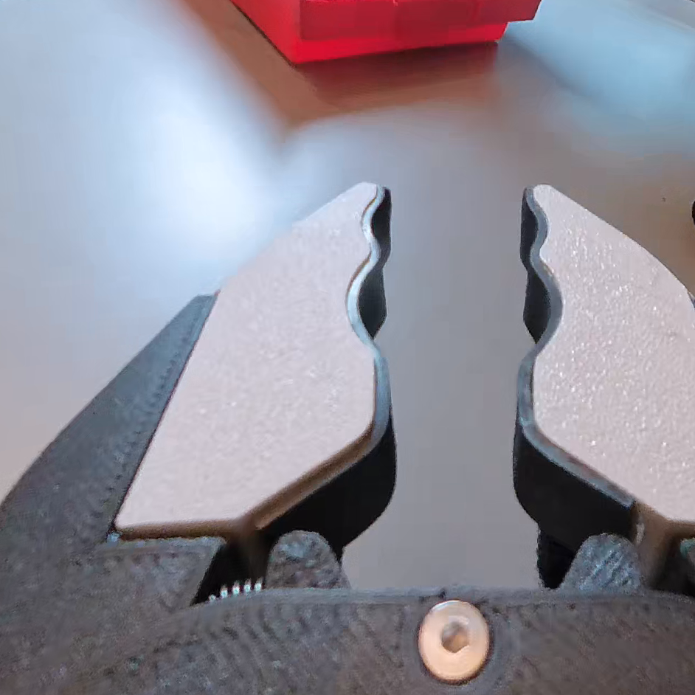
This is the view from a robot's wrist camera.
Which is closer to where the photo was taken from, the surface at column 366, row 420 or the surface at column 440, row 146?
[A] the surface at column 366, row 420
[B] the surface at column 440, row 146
[A]

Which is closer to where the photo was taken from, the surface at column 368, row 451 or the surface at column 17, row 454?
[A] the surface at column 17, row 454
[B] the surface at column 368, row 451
[B]

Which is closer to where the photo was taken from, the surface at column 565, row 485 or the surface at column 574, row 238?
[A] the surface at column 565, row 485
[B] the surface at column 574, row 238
[A]

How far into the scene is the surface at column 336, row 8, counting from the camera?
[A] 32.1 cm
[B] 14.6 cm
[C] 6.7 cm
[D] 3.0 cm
[A]

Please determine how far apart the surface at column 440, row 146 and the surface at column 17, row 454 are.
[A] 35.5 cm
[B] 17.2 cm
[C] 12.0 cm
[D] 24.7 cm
[D]

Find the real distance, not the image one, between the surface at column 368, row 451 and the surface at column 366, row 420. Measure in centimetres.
0.4 cm

